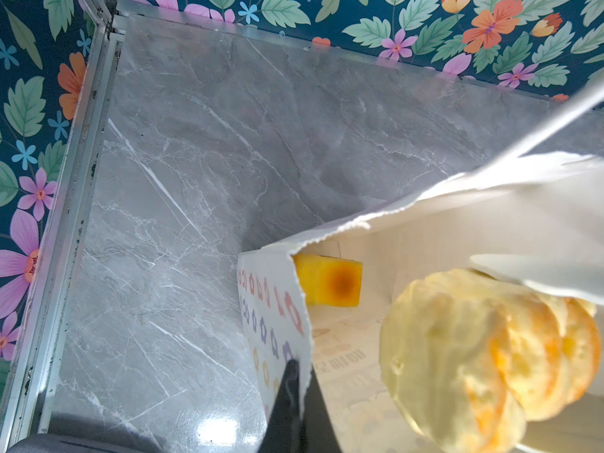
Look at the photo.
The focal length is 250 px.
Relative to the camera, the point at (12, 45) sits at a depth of 0.29 m.
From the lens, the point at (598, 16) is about 0.38 m away.
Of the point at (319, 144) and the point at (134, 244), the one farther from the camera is the point at (319, 144).
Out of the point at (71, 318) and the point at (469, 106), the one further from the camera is the point at (469, 106).
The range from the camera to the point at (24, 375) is 0.32 m.
